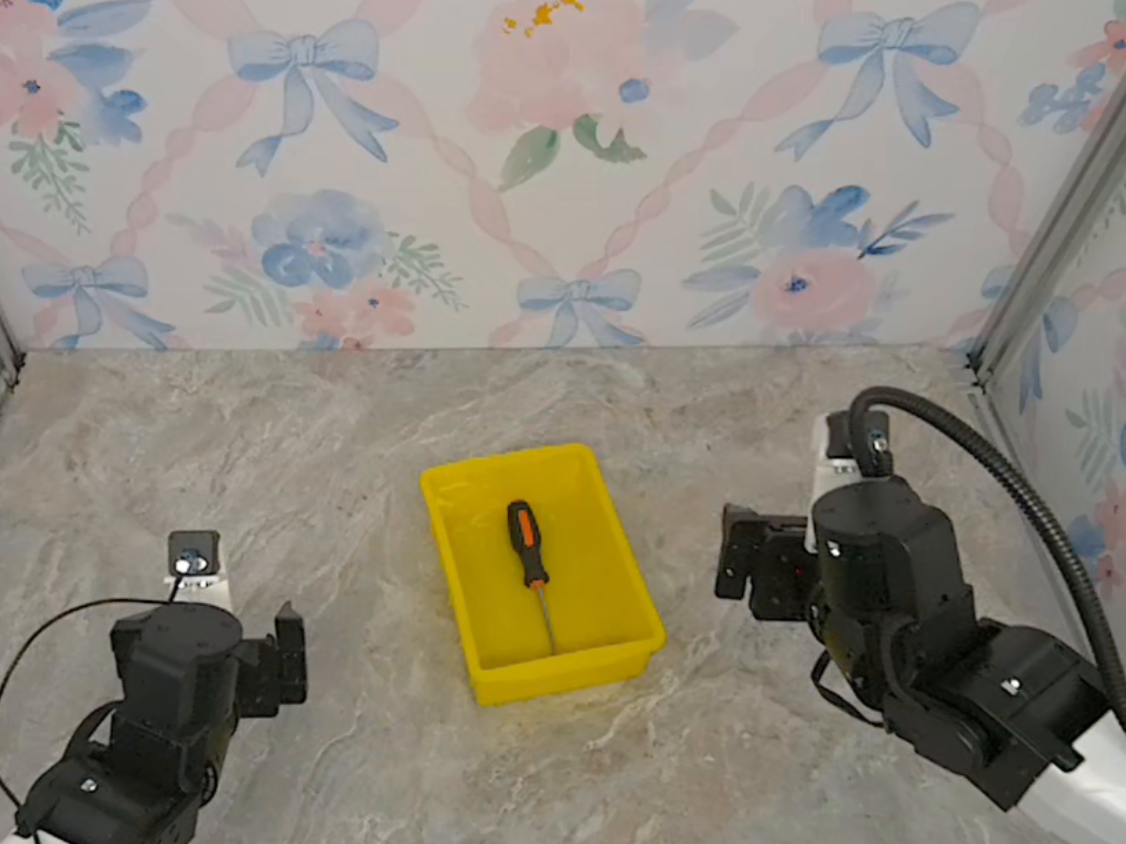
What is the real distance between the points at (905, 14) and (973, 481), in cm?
48.4
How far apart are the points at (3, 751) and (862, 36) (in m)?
1.026
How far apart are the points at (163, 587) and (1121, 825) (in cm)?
81.3
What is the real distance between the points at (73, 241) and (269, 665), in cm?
62.5
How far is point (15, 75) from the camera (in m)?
0.985
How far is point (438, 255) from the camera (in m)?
1.152
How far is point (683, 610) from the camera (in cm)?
101.7
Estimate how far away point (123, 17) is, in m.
0.946
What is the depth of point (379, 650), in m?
0.985
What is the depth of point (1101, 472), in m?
1.062
